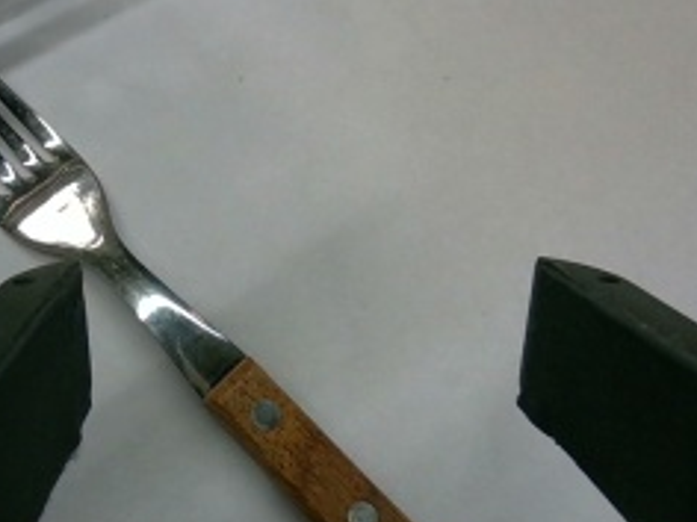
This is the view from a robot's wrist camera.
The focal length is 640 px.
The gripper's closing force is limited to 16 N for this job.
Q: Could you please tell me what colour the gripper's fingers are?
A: Black
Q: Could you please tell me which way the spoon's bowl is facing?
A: The utensil is a fork with tines, so there is no spoon bowl to see.
Q: Who's closer to the camera, the point at (668, 137) or the point at (317, 358)?
A: point at (317, 358)
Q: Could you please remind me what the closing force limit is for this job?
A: The closing force limit is 16 N.
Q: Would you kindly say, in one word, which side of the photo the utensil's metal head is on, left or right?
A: Left
